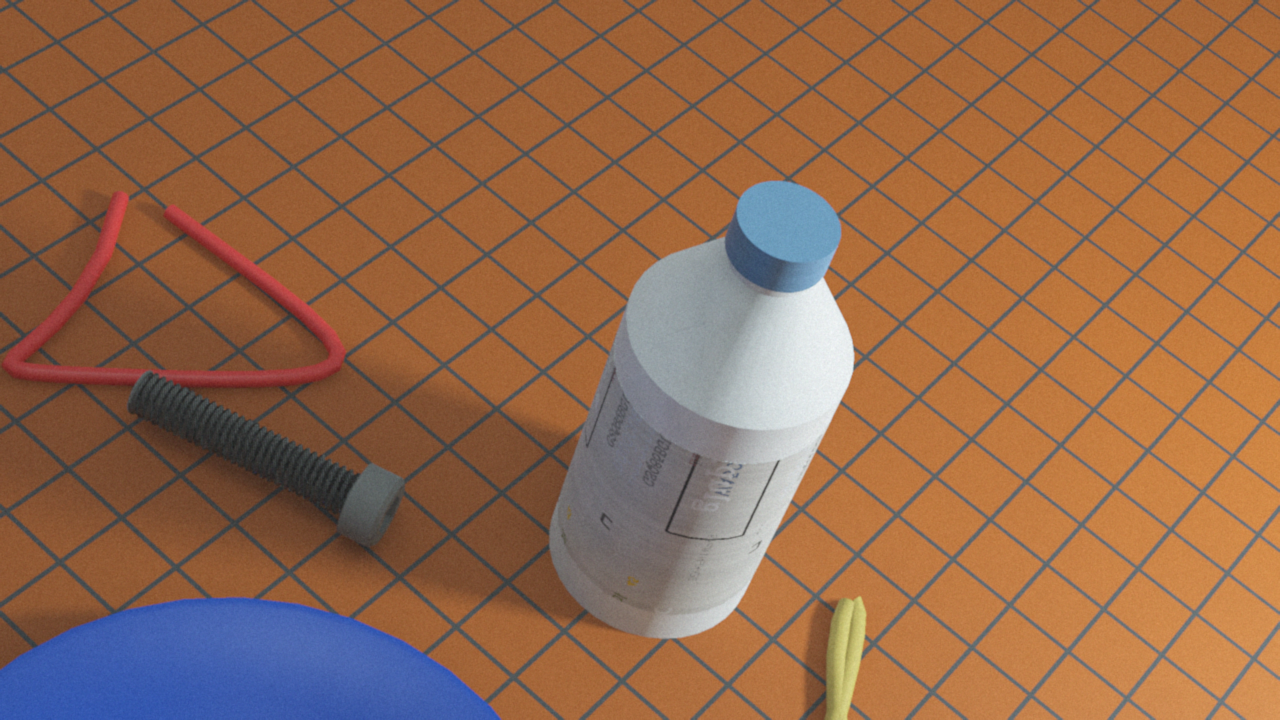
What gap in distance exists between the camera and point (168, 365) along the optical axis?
0.71 metres

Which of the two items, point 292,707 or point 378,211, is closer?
point 292,707

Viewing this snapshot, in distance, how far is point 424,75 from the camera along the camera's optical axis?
826mm

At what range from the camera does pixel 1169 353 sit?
0.83 meters

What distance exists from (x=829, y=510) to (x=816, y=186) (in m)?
0.16

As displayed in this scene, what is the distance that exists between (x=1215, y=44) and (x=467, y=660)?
486 mm

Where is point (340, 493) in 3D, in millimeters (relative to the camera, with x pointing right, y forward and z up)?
(-96, 677, -43)

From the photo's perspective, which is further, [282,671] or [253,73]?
[253,73]

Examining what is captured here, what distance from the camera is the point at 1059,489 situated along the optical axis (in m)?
0.77

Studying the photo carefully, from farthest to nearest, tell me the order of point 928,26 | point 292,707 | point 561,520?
point 928,26 → point 561,520 → point 292,707

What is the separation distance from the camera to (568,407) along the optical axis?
74.1 cm

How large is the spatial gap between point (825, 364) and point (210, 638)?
0.659 feet

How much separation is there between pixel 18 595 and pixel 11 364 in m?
0.09

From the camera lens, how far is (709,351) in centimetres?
59.7

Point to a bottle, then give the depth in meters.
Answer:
[705,419], 0.602 meters

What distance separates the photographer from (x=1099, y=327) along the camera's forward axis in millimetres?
826

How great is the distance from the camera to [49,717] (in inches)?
23.98

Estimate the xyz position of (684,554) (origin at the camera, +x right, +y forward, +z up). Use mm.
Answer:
(14, 652, -60)
